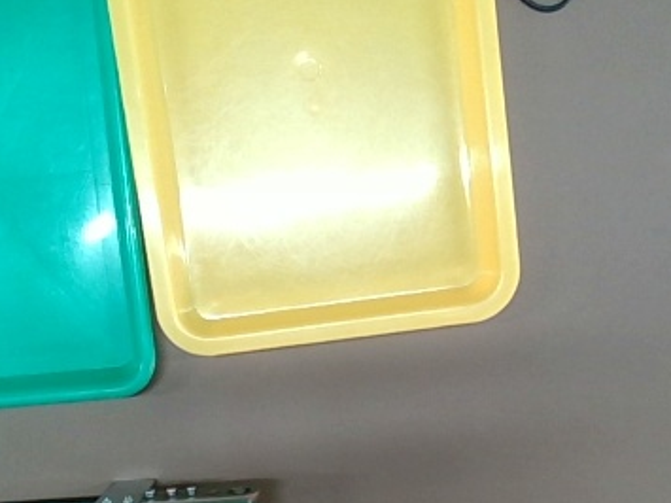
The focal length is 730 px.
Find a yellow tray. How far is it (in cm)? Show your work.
Location: (309, 55)
Edges: (129, 133), (501, 97)
Size in pixels = √((501 - 129)² + (133 - 97)²) = 374 px
Real size ≈ 26.3 cm
Distance = focal length × real size / size in pixels = 730 × 26.3 / 374 = 51.3 cm
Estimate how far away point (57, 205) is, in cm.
54.4
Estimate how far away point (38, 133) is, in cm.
53.7
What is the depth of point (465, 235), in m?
0.551
